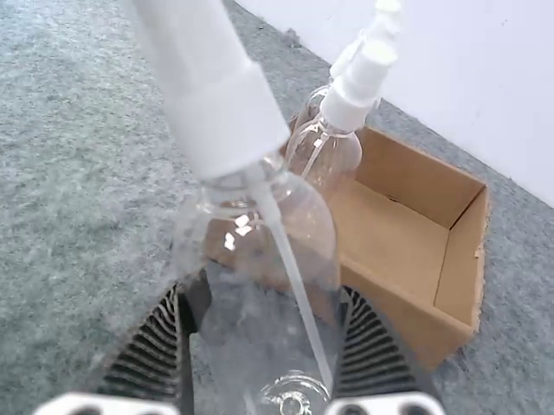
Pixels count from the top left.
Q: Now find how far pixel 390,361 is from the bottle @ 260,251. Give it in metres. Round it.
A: They're about 0.04 metres apart.
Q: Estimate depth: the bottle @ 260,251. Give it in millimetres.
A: 97 millimetres from the camera.
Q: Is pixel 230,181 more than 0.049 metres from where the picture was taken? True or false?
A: true
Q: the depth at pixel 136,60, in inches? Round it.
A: Its depth is about 16 inches.
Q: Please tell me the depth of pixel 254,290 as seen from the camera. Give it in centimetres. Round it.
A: It's 10 centimetres away.
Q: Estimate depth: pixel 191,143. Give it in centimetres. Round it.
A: Roughly 8 centimetres from the viewpoint.
